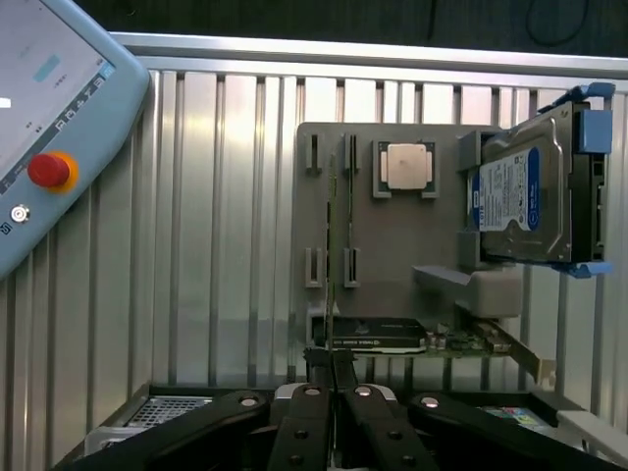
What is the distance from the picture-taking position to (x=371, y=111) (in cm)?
38.6

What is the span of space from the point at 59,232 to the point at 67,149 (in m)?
0.09

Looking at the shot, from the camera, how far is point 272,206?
38.4cm

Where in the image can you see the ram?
(332, 246)

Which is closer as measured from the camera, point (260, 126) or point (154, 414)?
point (154, 414)

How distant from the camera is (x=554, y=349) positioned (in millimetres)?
397

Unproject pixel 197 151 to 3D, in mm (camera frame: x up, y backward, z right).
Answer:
(87, -380, -114)

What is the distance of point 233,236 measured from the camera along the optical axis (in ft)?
1.25

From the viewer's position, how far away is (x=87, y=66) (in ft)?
1.13

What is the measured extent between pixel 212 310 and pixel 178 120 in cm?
19.1

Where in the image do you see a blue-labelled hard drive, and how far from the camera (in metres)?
(530, 186), 0.274 metres

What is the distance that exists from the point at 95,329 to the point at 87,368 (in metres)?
0.04

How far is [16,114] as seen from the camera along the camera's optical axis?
1.130ft

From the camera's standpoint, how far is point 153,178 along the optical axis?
379 millimetres

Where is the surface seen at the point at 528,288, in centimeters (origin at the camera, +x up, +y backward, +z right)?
(-5.0, -39.5, 22.1)

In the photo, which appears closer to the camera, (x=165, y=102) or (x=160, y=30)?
(x=165, y=102)

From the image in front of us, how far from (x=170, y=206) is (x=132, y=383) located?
0.586ft

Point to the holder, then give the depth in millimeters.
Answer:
[412, 236], 381 millimeters

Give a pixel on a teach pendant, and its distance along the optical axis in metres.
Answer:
(50, 118), 0.344 metres

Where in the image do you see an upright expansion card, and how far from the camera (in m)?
(392,335), 0.314 m

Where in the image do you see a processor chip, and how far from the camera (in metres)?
(408, 165), 0.366 metres

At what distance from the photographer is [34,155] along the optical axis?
1.126ft
